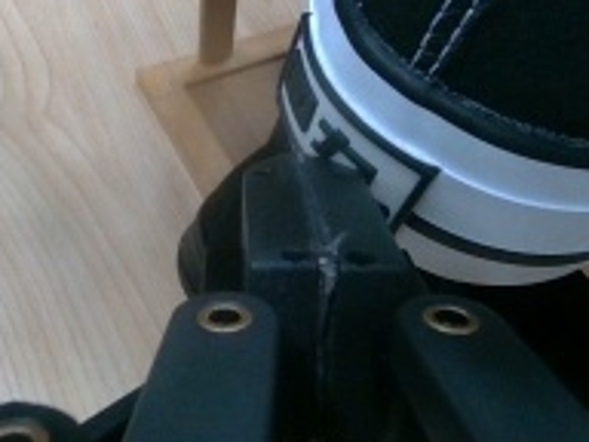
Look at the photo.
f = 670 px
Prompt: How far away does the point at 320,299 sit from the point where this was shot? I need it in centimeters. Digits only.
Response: 8.5

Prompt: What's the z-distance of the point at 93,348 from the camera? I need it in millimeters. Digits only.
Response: 291

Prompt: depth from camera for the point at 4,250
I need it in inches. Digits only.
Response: 12.1

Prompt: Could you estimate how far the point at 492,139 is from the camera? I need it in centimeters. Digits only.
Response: 9.3

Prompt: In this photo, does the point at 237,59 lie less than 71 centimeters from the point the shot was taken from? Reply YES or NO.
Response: YES.

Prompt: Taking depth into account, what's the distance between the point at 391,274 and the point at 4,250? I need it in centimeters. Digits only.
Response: 27.0

